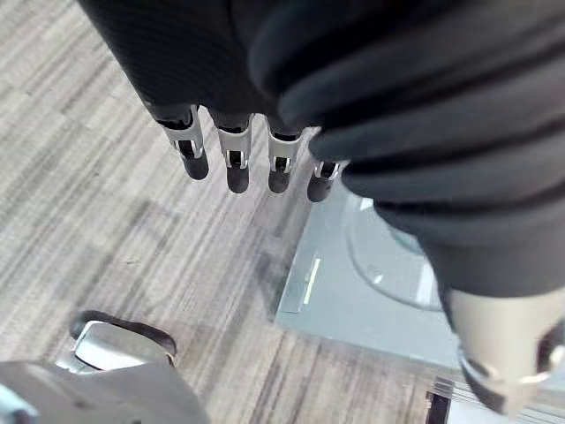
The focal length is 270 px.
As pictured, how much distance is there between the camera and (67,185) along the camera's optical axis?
20.10 inches

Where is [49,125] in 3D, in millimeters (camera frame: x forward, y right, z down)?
(525, -472, -189)

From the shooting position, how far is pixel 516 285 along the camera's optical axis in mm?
62

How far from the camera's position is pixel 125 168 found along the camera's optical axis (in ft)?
1.805

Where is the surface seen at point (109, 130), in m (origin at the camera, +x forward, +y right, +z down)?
(0.559, -0.374, -0.191)

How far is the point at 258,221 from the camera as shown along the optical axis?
62.1 centimetres

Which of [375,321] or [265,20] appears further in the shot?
[375,321]

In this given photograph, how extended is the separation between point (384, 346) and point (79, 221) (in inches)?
22.04

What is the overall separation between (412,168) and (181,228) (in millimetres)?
565

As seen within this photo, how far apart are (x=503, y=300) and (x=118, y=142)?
665 mm

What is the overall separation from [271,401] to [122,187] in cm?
53.7

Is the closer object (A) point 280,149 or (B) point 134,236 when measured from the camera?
(A) point 280,149

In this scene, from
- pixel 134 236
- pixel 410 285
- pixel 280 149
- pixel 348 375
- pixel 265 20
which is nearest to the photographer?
pixel 265 20

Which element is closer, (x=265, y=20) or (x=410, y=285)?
(x=265, y=20)

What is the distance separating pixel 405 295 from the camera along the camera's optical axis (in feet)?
0.956

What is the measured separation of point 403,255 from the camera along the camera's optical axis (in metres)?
0.315

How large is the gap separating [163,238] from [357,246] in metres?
0.385

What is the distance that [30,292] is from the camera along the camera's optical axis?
452 millimetres

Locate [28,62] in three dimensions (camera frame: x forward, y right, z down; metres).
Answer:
(0.536, -0.533, -0.327)

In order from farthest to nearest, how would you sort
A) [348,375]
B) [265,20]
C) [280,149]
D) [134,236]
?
[348,375] > [134,236] > [280,149] > [265,20]

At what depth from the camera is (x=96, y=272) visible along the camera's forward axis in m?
0.492

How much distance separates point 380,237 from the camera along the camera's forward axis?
14.54 inches

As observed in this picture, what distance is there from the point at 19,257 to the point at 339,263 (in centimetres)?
55.2
